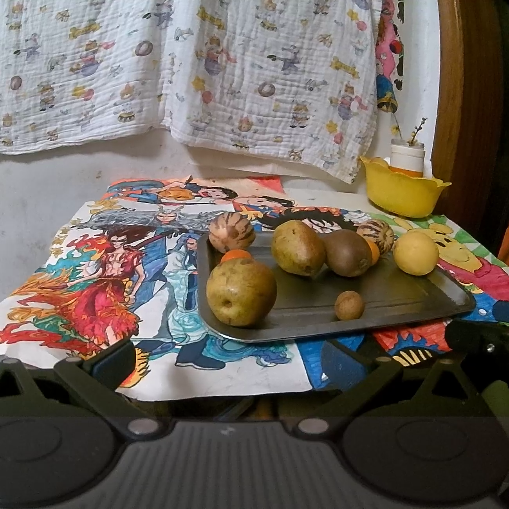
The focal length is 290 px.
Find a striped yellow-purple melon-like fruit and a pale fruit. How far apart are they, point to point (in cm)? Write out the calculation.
Striped yellow-purple melon-like fruit: pixel (230, 230), depth ≈ 31.8 cm
Pale fruit: pixel (416, 251), depth ≈ 29.2 cm
Gap in the image plane ≈ 22.1 cm
Depth gap = 31.8 - 29.2 = 2.6 cm
Straight-line distance = √(gap in the image plane² + depth gap²) = √(22.1² + 2.6²) = 22.3 cm
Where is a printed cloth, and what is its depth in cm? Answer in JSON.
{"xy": [265, 78], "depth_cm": 49.4}
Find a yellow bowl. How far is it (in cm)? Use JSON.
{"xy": [398, 193], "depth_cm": 50.1}
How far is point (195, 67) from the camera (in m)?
0.432
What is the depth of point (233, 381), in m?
0.178
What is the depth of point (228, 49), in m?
0.451
